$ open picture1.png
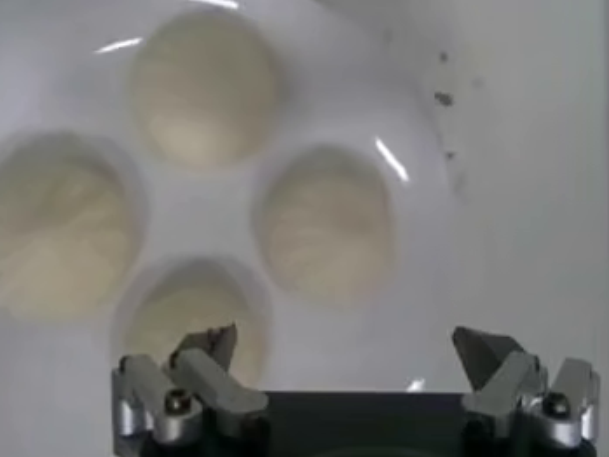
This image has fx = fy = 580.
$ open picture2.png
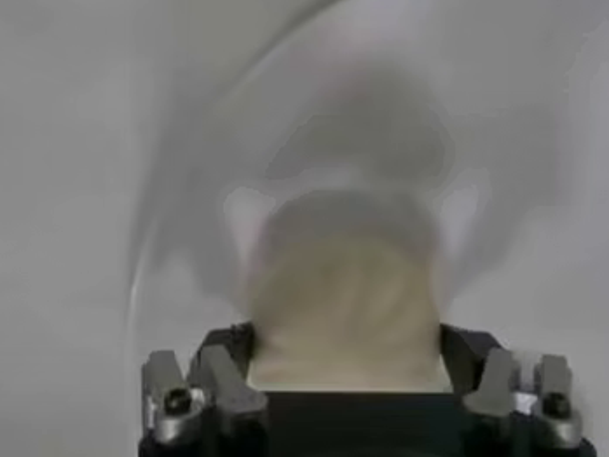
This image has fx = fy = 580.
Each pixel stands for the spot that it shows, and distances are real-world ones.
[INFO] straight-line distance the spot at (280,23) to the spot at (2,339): 17 cm
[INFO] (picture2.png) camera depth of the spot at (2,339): 24 cm
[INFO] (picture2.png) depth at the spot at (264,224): 23 cm
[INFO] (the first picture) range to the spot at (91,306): 30 cm
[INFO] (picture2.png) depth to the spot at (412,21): 22 cm
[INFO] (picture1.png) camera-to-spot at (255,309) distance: 32 cm
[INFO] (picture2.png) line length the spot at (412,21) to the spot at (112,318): 17 cm
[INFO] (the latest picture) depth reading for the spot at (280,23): 23 cm
